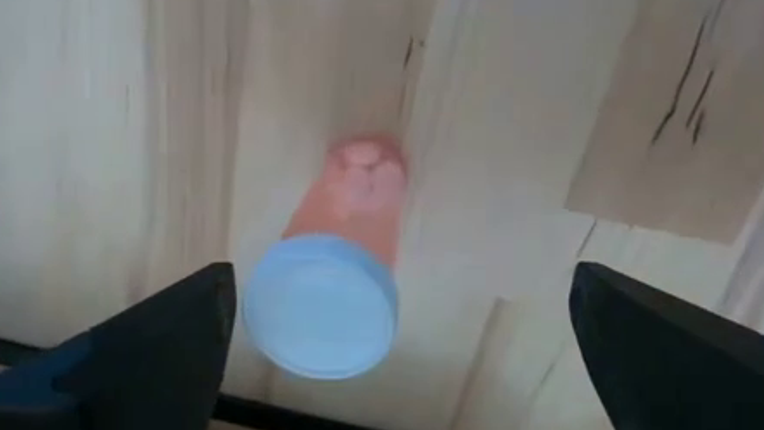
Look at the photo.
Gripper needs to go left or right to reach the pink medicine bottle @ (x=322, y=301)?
Left

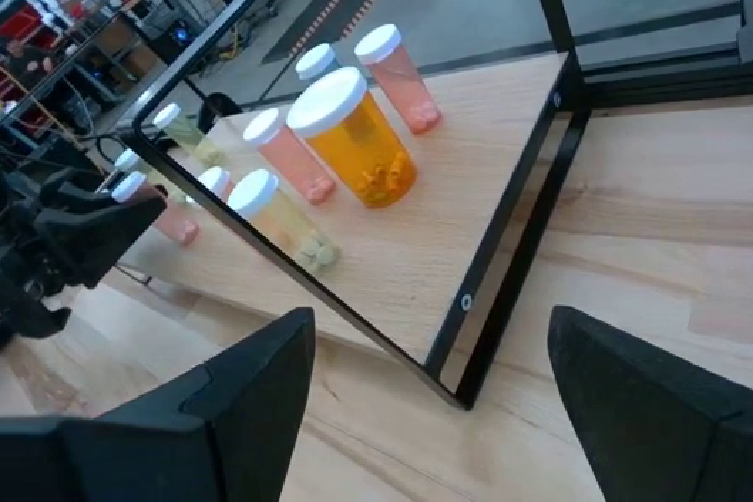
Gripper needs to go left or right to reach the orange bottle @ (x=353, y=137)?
Left

